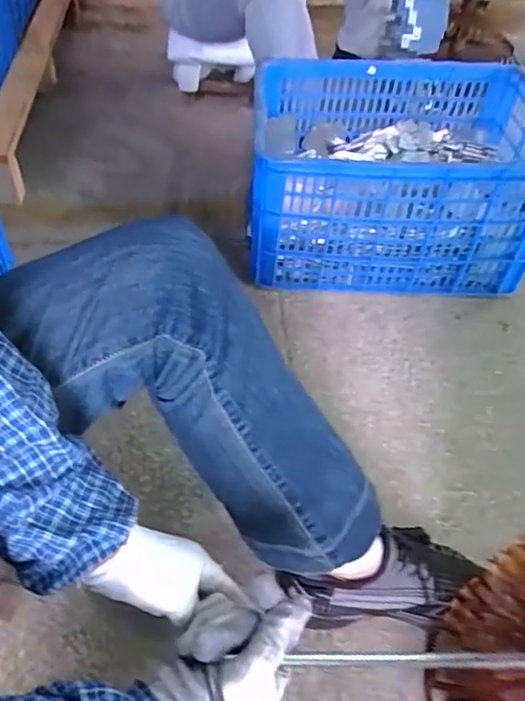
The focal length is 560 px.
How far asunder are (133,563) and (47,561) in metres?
0.063

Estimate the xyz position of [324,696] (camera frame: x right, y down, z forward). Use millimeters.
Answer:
(61, 357, 591)

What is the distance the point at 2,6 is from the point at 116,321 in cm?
117.8

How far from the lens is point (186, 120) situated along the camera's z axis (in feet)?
4.441

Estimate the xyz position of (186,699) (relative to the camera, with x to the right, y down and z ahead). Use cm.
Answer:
(-5.0, 22.3, 35.9)

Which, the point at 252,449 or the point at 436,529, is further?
the point at 436,529

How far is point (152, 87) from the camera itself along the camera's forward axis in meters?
1.373

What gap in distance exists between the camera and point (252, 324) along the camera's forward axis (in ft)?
1.484

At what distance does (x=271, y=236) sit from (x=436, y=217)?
0.257 meters

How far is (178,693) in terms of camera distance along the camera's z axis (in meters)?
0.363

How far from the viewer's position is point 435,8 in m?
1.179

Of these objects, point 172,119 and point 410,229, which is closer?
point 410,229

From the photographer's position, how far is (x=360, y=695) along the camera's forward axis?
596 millimetres

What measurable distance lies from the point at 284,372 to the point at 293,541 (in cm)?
18.4

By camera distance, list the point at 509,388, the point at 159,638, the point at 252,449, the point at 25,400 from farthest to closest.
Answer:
the point at 509,388
the point at 159,638
the point at 252,449
the point at 25,400

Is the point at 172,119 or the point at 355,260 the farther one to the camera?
the point at 172,119

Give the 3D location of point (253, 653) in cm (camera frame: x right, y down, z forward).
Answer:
(-0.8, 20.2, 37.7)

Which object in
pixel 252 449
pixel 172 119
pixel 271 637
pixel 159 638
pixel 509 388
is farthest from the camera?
pixel 172 119

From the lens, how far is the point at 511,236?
2.989ft

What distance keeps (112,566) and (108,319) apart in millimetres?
174

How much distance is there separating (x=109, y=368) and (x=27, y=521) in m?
0.114

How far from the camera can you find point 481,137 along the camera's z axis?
106.7 centimetres

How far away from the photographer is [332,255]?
0.925 metres
